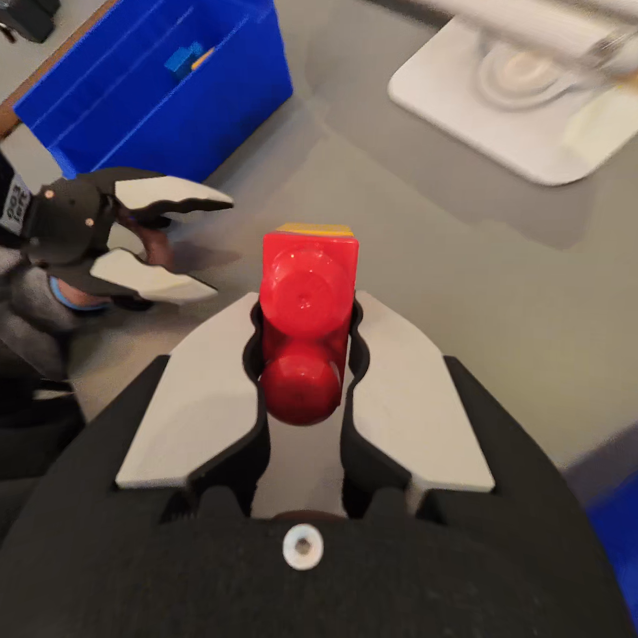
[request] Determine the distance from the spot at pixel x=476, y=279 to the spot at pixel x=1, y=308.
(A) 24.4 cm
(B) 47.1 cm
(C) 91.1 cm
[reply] B
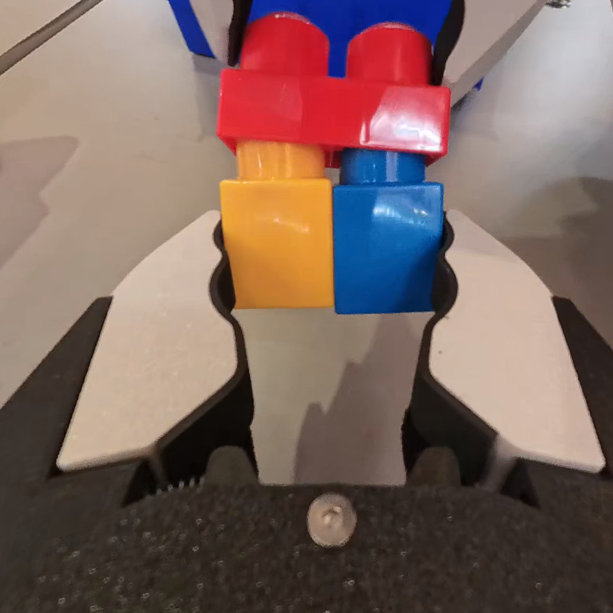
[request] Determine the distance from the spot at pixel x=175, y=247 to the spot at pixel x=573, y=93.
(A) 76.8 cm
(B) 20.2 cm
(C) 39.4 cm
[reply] C
